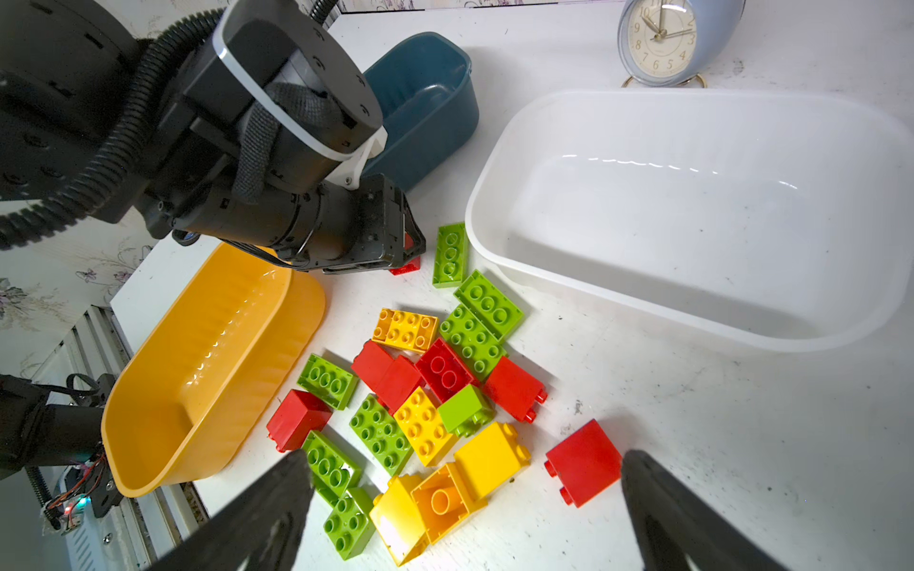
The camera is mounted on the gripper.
If the gripper moved a little to the left in this view, would it get closer to the red lego at 585,460?

no

A guess about which side of the green lego at 376,427 the red lego at 585,460 is on turned out incorrect. Which side was guessed, right or left?

left

